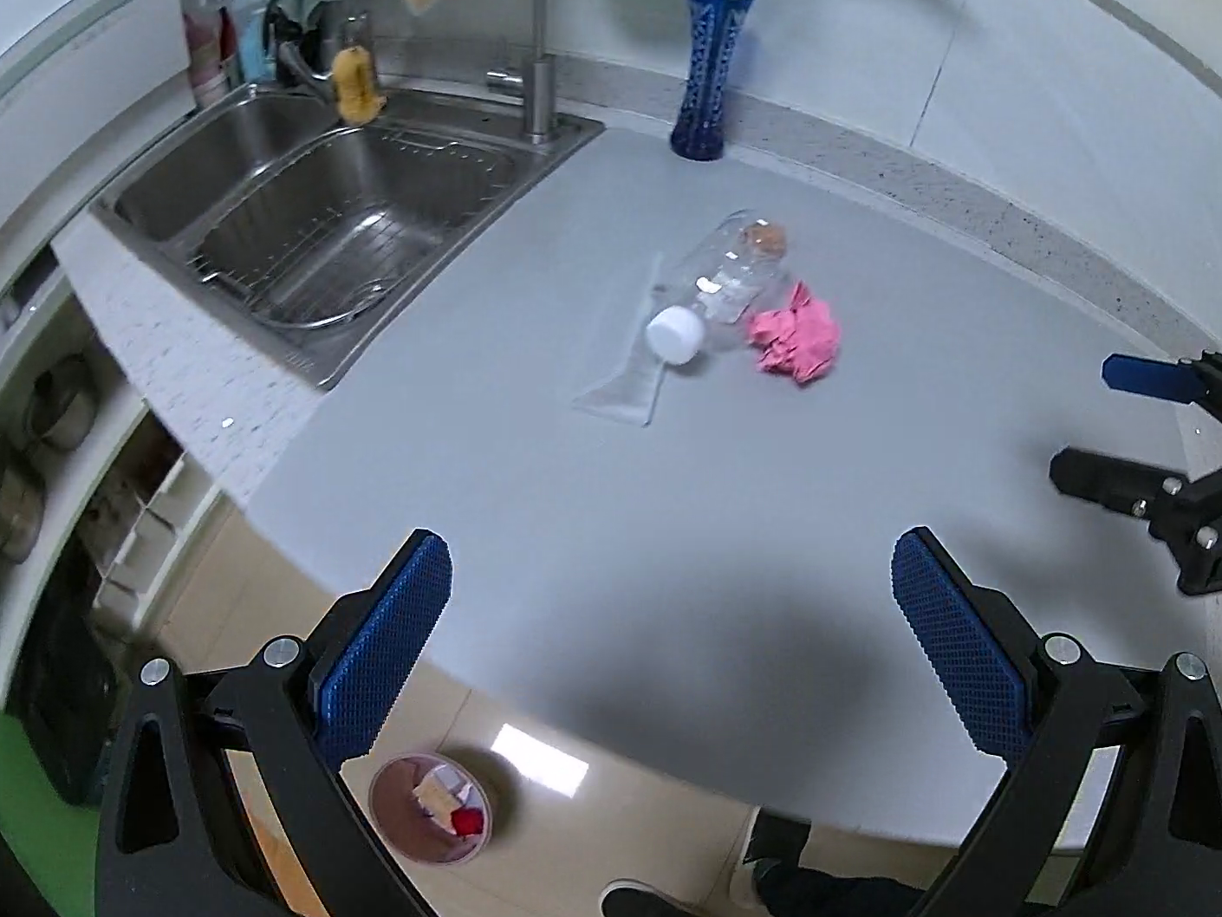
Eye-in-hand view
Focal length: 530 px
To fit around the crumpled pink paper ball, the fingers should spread 58 millimetres.
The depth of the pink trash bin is 673 millimetres.
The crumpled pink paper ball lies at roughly 323 millimetres from the camera.
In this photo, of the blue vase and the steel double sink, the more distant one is the steel double sink.
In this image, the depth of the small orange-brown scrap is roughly 419 millimetres.
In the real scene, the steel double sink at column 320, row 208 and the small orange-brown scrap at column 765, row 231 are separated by 539 millimetres, point to point.
